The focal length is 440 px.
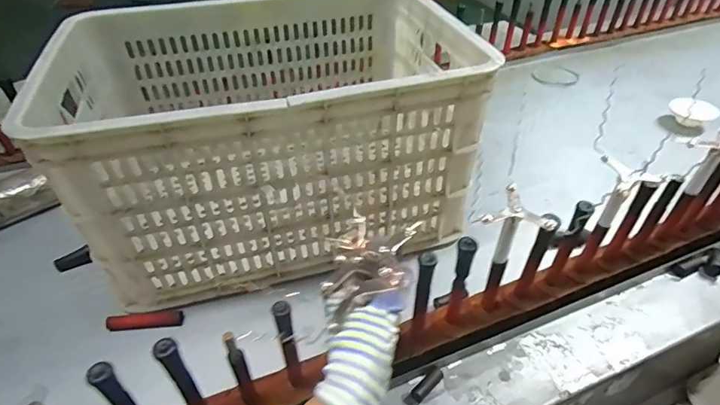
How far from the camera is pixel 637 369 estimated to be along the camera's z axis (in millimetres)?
566

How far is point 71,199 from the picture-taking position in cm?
47.6

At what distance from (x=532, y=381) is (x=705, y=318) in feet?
0.896

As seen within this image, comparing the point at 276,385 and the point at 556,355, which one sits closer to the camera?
the point at 276,385

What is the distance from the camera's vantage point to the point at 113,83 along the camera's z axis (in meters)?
0.737

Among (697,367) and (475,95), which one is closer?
(475,95)

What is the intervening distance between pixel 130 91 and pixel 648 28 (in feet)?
4.851

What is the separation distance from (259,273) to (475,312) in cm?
30.2

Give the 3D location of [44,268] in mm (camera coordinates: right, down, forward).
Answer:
(-475, 99, 668)

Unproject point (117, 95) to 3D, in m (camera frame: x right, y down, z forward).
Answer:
(-0.410, -0.180, 0.754)

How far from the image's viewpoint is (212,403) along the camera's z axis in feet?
1.579

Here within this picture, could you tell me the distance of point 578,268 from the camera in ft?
2.033

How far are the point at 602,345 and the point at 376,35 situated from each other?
62.7cm

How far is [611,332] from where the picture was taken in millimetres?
582

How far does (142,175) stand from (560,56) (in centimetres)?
116.6

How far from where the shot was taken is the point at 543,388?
20.48 inches

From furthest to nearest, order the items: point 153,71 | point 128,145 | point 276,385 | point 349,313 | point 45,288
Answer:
point 153,71
point 45,288
point 276,385
point 128,145
point 349,313

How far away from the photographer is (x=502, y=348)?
1.840ft

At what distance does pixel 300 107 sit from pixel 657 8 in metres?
1.407

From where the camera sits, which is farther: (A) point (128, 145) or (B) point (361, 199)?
(B) point (361, 199)

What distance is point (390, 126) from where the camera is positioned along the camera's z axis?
0.526m

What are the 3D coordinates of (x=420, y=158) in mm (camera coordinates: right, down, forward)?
(79, -57, 578)

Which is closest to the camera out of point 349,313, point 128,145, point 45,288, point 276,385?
point 349,313
